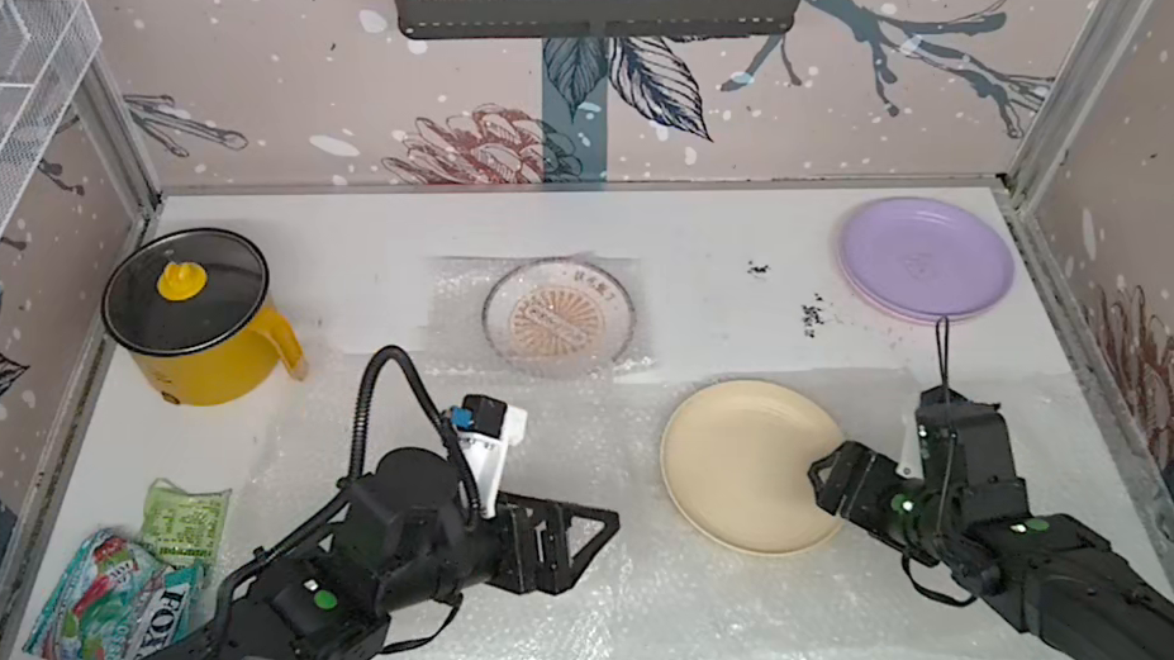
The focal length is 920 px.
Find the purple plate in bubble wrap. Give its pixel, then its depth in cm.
(918, 260), 113.9 cm
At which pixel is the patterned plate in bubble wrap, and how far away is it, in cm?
(540, 317), 109.0 cm
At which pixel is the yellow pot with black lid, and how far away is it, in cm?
(193, 318), 103.0 cm
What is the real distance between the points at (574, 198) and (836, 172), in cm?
36.2
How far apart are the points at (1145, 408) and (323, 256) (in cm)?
97.6
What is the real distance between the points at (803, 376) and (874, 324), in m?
0.133
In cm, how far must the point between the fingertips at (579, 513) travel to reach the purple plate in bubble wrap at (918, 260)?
60.5
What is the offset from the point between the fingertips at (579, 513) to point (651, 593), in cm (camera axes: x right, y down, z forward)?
7.3, 10.0, 9.2
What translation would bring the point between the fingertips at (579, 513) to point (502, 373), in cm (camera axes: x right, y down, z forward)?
-7.4, -9.4, 21.8
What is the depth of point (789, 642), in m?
0.838
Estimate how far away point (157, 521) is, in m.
0.925
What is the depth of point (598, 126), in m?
1.215
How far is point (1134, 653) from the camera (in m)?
0.529
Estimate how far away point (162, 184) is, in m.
1.261
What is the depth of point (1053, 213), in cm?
124.8
